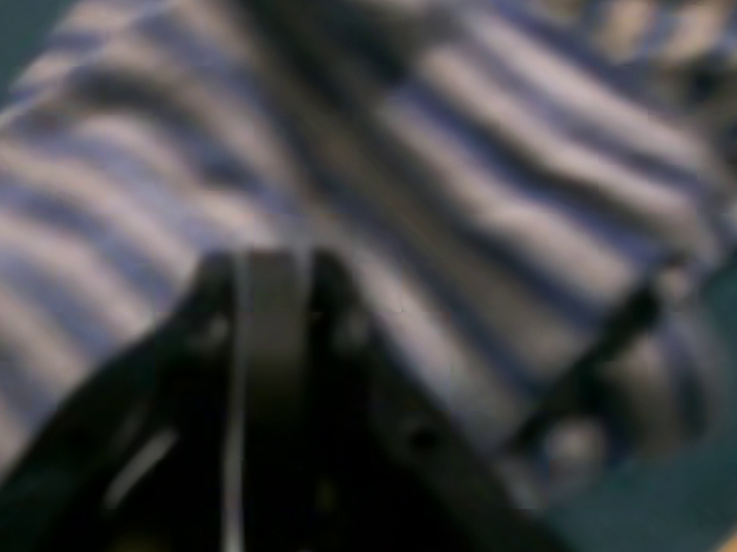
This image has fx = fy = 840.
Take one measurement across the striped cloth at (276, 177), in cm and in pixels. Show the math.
True size ≈ 17.2 cm
Edges: (77, 1), (601, 467)
Apparent size = √((601 - 77)² + (467 - 1)²) = 701 px
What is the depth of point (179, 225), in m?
0.199
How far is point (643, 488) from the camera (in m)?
0.225
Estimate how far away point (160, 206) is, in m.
0.199
